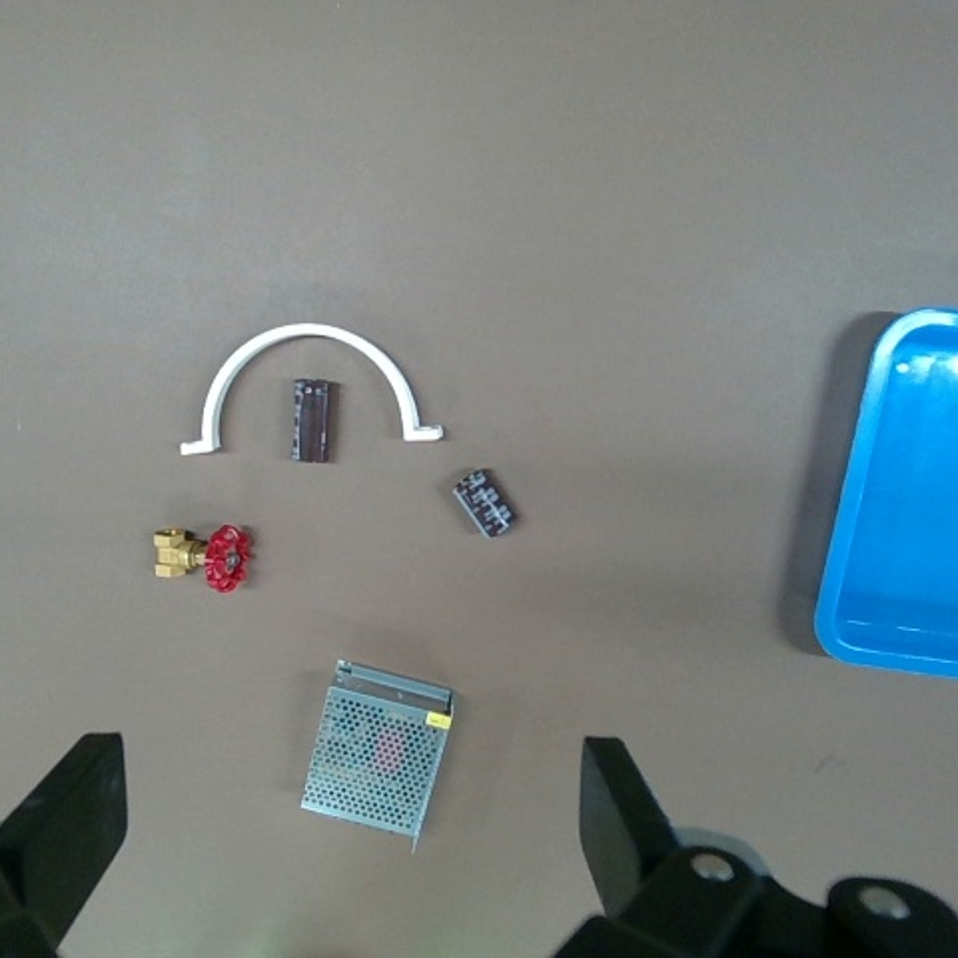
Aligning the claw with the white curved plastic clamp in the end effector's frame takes 2.0cm right and 6.5cm up.
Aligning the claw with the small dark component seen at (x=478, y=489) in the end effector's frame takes 6.6cm right and 2.4cm up.
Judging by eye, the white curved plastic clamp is 57.5cm from the camera.
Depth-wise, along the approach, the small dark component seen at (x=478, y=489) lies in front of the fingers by 41.7cm.
